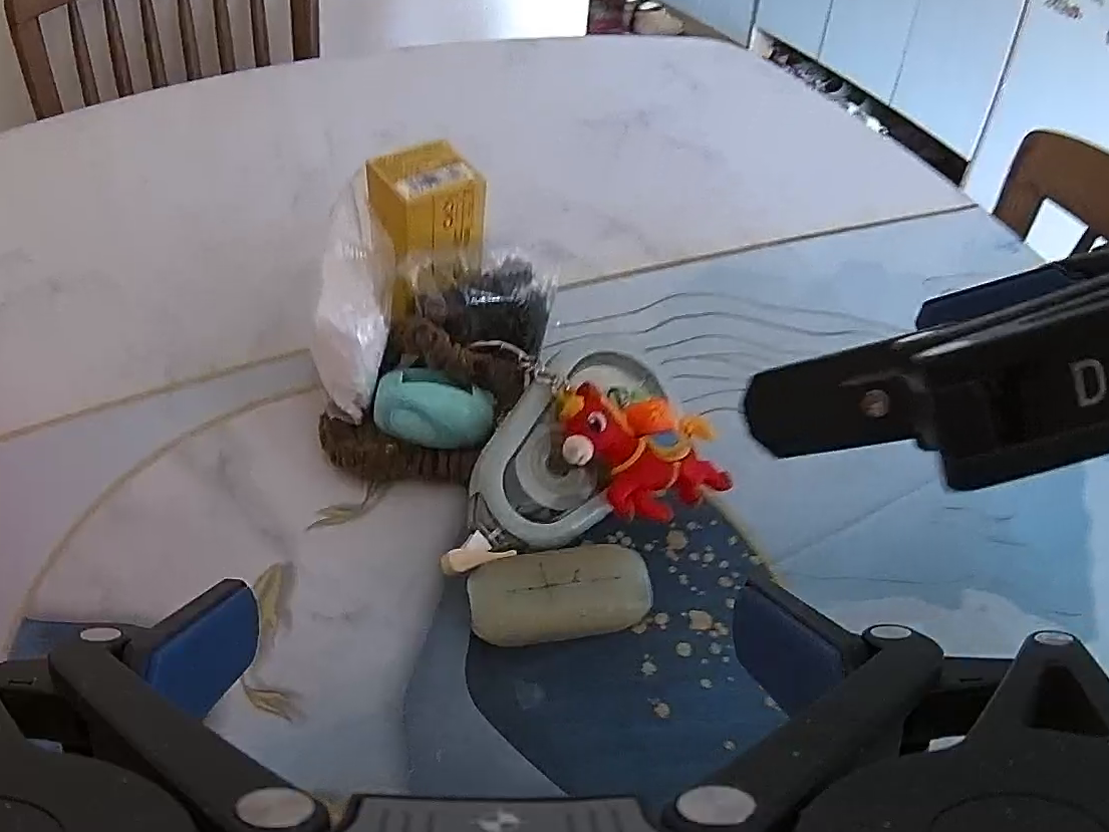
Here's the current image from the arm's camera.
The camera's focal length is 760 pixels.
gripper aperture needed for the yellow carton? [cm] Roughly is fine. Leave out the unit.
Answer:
4
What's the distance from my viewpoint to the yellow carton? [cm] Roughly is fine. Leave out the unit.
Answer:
24
